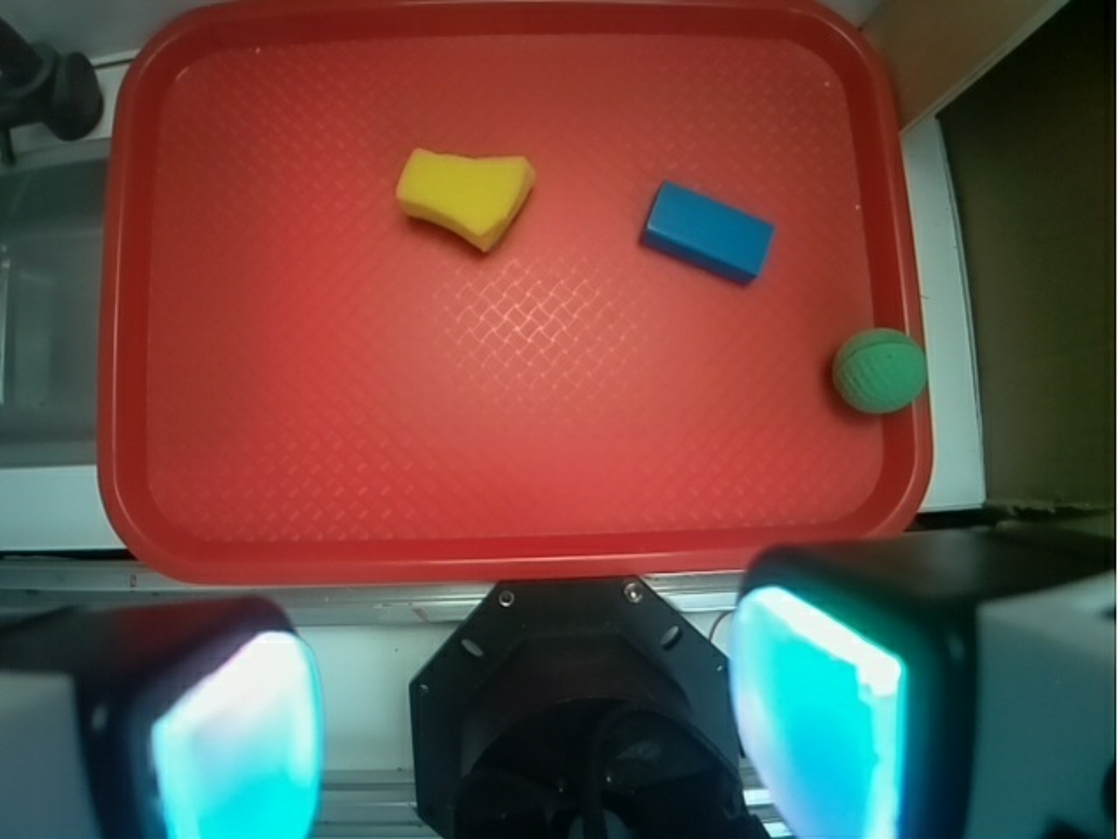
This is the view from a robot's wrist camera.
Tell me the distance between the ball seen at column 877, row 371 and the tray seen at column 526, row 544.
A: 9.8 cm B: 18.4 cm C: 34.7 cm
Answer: B
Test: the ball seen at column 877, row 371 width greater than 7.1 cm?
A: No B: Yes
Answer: A
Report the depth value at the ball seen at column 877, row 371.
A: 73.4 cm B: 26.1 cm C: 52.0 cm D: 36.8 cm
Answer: B
